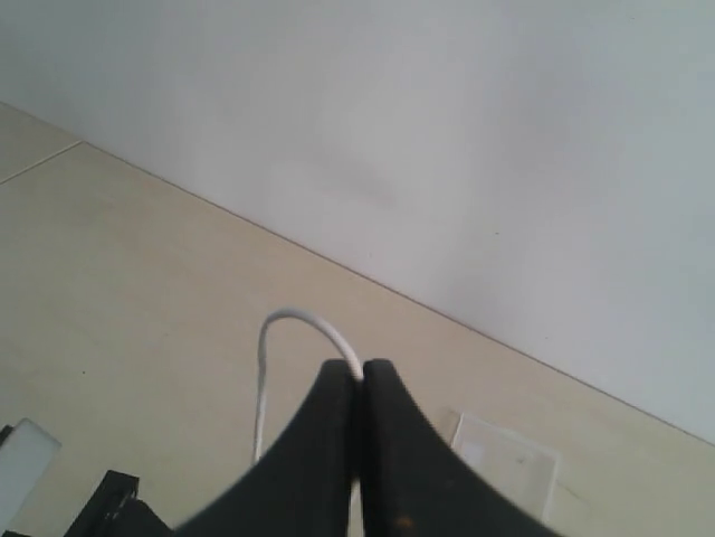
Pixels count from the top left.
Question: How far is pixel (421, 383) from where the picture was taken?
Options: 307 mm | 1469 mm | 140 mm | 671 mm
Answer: 671 mm

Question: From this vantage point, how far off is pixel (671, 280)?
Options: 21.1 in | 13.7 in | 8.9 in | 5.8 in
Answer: 21.1 in

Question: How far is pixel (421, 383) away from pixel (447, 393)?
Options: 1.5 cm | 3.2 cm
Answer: 3.2 cm

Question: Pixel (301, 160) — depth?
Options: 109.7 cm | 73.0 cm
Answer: 73.0 cm

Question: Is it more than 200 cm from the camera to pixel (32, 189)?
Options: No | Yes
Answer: No

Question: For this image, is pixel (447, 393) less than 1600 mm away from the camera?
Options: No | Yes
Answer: Yes

